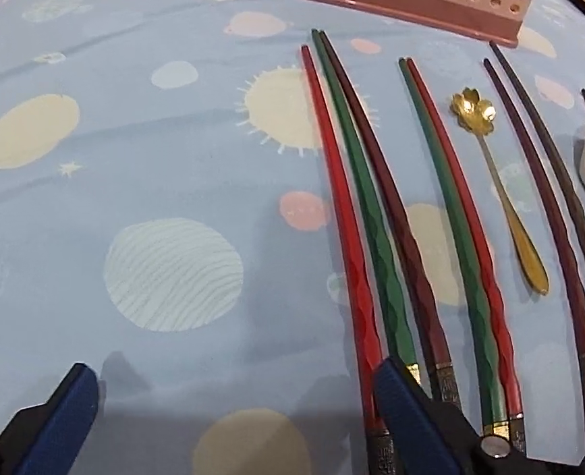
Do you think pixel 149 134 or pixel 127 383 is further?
pixel 149 134

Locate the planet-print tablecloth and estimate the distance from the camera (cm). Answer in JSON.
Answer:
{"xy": [70, 191], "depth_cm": 15.5}

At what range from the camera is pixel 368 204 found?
0.535ft

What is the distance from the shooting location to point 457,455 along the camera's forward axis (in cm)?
7.2

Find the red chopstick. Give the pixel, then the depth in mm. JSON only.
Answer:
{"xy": [349, 272], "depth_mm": 148}

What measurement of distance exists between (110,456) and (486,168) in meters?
0.20

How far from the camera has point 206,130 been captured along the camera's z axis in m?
0.18

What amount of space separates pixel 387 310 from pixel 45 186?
5.79 inches

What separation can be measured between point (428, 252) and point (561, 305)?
69 mm

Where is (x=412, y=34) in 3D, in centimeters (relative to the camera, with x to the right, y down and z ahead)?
(8.6, -13.7, 25.3)

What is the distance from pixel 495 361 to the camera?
0.433 feet

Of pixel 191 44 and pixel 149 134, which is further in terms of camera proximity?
pixel 191 44

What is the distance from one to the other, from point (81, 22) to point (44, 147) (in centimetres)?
12.7

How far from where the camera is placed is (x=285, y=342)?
13.3 cm

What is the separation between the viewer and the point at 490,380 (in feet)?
0.42

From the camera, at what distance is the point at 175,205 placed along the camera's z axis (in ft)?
0.51

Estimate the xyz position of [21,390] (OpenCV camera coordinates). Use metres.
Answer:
(-0.089, 0.052, 0.110)

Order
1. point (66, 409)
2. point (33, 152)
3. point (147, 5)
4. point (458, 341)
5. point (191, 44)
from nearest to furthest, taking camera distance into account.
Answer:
point (66, 409) → point (458, 341) → point (33, 152) → point (191, 44) → point (147, 5)

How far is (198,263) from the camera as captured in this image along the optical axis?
0.14 metres
